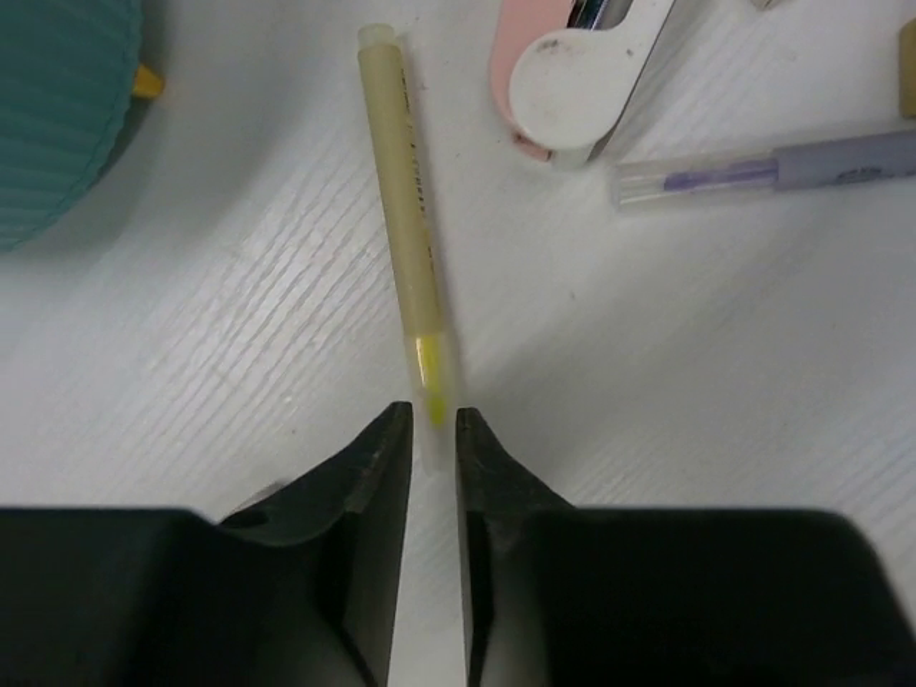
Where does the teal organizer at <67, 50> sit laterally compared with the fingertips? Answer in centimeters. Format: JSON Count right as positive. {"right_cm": -7.6}
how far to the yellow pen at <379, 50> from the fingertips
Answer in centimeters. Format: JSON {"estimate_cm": 9.5}
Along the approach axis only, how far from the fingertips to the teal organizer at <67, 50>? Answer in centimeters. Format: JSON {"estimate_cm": 4.2}
